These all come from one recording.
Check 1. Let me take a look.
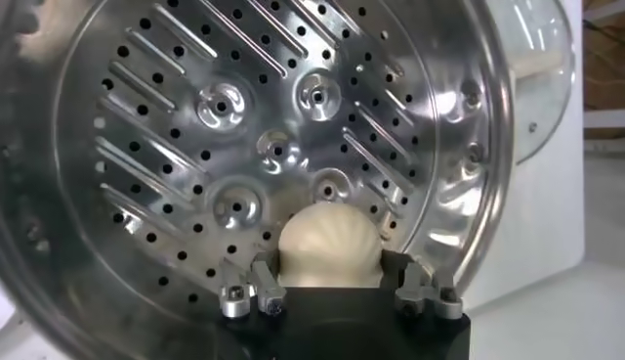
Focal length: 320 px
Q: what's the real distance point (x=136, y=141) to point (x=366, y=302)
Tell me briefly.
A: Roughly 17.8 cm in a straight line.
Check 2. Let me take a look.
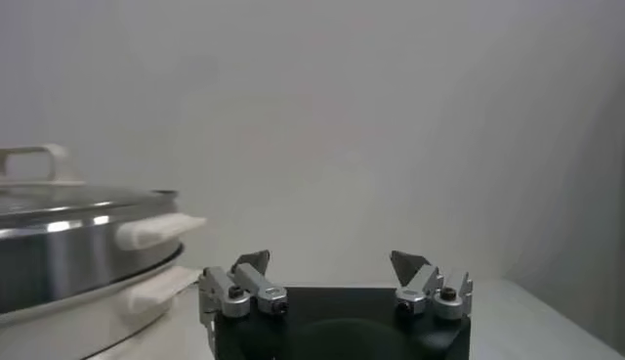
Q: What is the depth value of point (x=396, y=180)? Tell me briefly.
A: About 65.0 cm.
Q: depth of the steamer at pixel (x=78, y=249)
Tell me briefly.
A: I'd say 26.5 cm.
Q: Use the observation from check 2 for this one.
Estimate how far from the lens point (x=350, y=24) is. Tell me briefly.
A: Depth: 64.2 cm.
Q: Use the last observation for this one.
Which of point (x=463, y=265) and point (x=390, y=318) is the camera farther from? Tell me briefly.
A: Point (x=463, y=265) is further.
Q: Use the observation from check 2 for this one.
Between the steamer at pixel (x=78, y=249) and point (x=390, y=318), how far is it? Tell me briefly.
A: 26.0 cm or so.
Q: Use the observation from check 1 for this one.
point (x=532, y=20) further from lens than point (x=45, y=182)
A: yes
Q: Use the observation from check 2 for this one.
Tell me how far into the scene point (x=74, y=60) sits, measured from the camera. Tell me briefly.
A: It's about 71.2 cm away.
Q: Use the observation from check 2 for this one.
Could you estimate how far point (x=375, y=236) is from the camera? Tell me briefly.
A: It's roughly 66.1 cm from the lens.
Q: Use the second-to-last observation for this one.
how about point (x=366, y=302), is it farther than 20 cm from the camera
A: no
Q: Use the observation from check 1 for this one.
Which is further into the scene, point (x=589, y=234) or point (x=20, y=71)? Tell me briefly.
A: The farther one is point (x=589, y=234).
